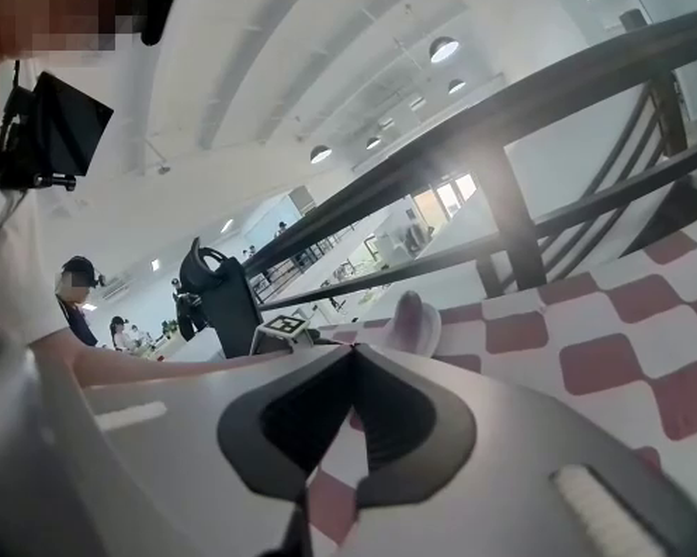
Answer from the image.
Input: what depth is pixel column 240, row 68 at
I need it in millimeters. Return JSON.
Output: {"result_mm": 2194}
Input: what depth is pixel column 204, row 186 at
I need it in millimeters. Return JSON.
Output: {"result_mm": 3522}
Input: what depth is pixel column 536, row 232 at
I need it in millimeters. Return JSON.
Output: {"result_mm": 305}
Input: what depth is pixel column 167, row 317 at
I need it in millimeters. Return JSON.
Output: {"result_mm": 3748}
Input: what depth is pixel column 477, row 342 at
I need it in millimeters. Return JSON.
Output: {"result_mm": 282}
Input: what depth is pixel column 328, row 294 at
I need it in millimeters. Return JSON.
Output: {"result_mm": 713}
